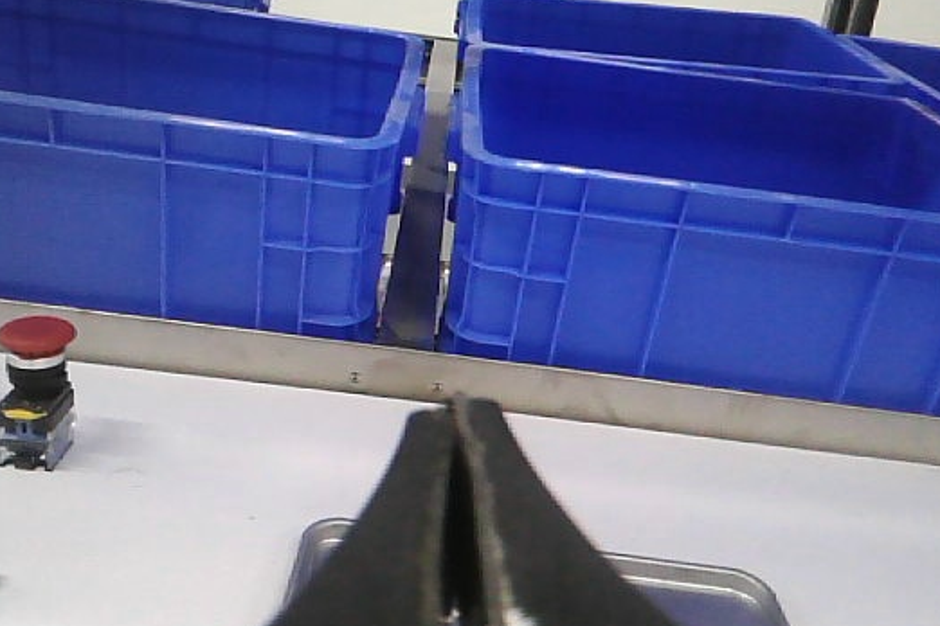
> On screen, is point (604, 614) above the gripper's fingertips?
no
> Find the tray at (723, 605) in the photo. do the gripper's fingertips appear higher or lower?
higher
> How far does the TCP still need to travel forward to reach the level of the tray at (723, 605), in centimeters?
25 centimeters
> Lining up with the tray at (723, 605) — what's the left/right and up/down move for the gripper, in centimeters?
right by 13 centimeters, down by 25 centimeters
